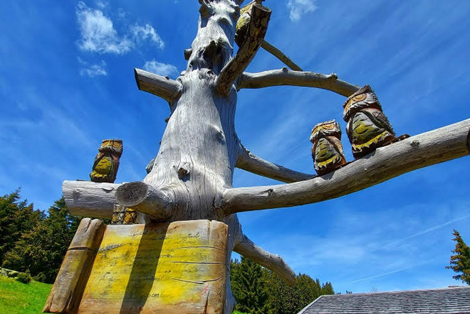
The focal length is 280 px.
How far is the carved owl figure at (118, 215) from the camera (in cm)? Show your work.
Opposite edges: (119, 204), (115, 224)
True span ≈ 14.1 cm
Apparent span = sqrt((119 - 115)^2 + (224 - 204)^2) = 20 px
Depth = focal length * true span / apparent span = 280 * 14.1 / 20 = 197.4 cm
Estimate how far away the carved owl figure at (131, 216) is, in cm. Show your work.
Opposite edges: (130, 208), (130, 224)
True span ≈ 11.8 cm
Apparent span = 224 - 208 = 16 px
Depth = focal length * true span / apparent span = 280 * 11.8 / 16 = 206.5 cm
